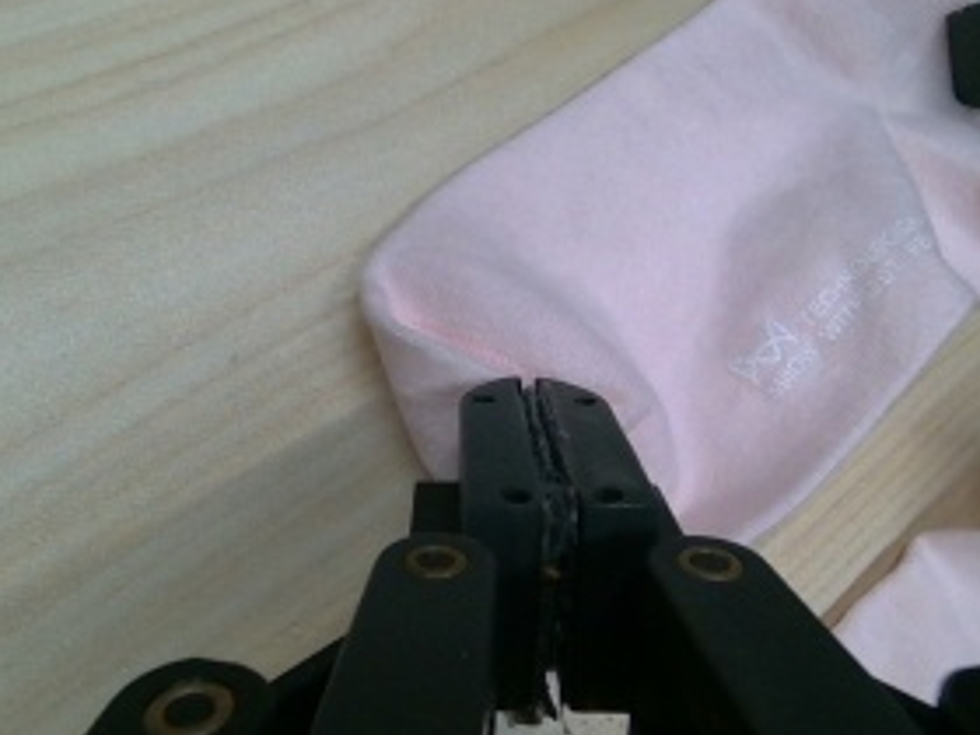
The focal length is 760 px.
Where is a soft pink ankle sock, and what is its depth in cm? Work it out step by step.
Pixel: (715, 253)
Endpoints: (605, 82), (849, 441)
Apparent size = √((849 - 605)² + (441 - 82)²) = 434 px
Actual size ≈ 7.7 cm
Depth = focal length · actual size / apparent size = 760 · 7.7 / 434 = 13.5 cm
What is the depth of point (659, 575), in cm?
6.9
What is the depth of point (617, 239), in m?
0.121
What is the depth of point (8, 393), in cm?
10.0
